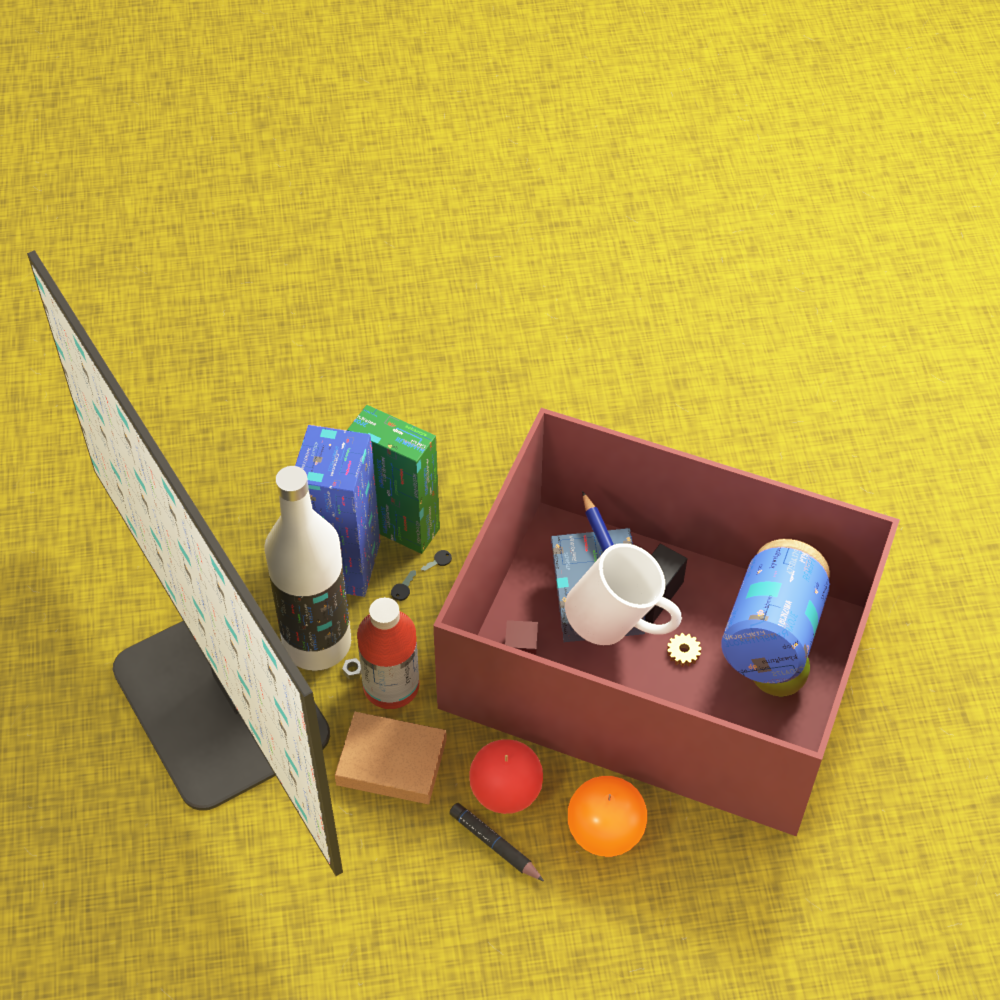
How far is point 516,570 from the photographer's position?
198.3cm

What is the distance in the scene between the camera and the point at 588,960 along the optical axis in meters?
1.719

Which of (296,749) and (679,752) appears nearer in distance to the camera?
(296,749)

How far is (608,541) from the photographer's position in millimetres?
1885

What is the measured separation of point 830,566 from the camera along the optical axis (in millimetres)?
1921

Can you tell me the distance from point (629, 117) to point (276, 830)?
3.765ft

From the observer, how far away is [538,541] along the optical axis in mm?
2006

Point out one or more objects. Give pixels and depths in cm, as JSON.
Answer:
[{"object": "block", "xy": [522, 635], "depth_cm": 189.3}, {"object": "box", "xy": [344, 497], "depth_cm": 181.2}]

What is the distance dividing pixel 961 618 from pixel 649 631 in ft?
1.269

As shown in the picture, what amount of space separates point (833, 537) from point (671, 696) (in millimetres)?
244

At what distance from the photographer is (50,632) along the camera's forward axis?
1.936 m

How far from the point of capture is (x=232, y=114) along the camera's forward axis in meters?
2.427

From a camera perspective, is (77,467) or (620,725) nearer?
(620,725)

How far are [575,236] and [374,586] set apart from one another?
1.957 feet

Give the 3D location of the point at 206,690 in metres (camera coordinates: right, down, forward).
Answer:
(-0.316, 0.205, 1.883)

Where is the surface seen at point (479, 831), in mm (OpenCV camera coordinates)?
(-21, 338, 1783)

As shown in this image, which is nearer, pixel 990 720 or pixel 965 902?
pixel 965 902

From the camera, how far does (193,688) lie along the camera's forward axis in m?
1.884
